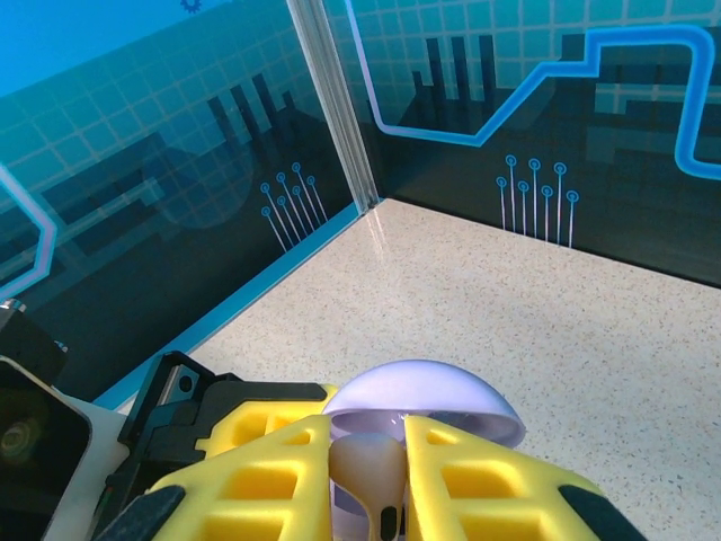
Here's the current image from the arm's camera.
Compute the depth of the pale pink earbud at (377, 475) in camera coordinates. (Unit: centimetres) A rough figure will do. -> 8cm.
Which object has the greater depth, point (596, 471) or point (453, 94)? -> Point (453, 94).
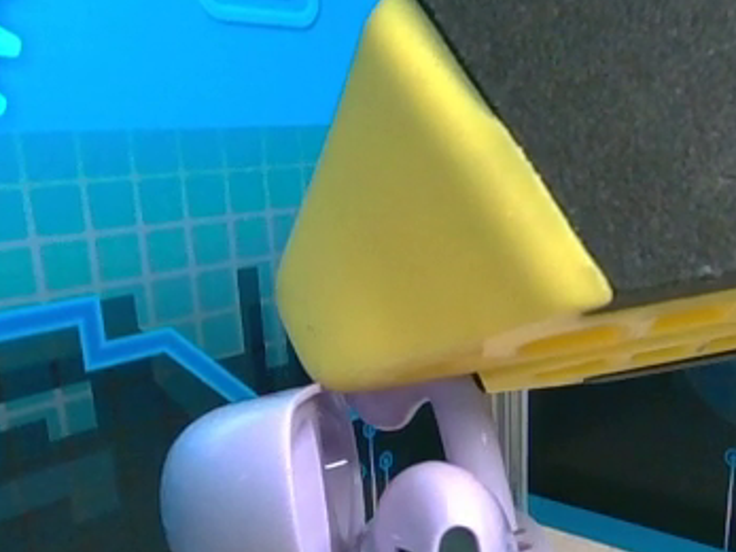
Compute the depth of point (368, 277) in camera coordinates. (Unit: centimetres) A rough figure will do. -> 8cm.
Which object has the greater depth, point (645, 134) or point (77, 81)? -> Point (77, 81).
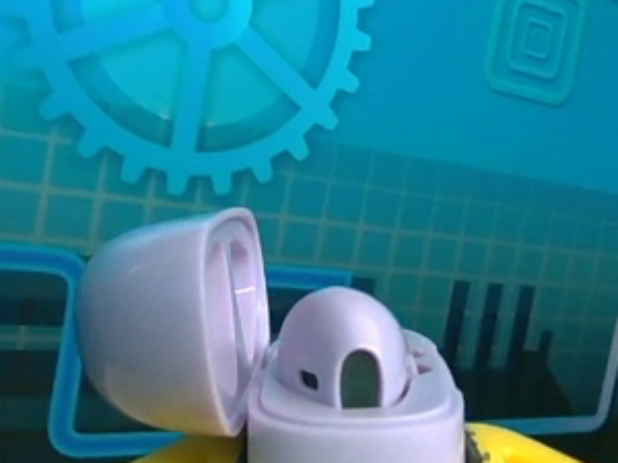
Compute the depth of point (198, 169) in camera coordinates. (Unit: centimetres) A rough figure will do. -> 62cm.
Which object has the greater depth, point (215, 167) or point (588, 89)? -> Point (588, 89).
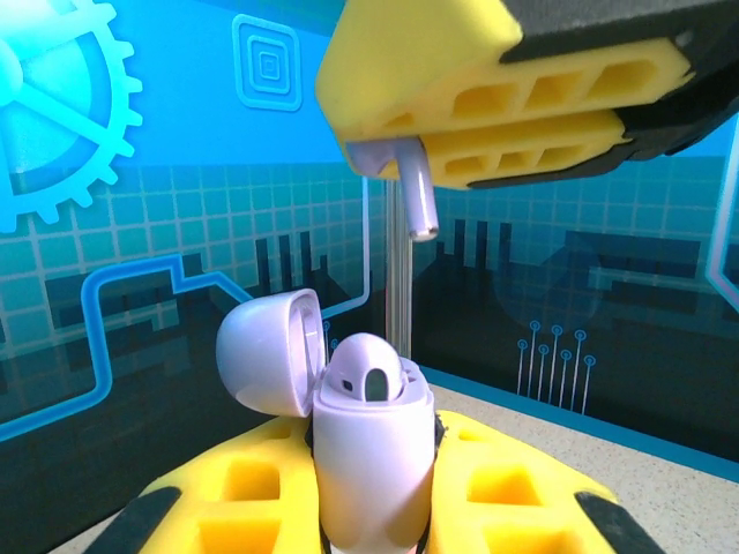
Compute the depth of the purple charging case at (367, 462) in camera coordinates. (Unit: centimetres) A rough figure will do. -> 6cm.
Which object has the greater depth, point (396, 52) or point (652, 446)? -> Point (652, 446).
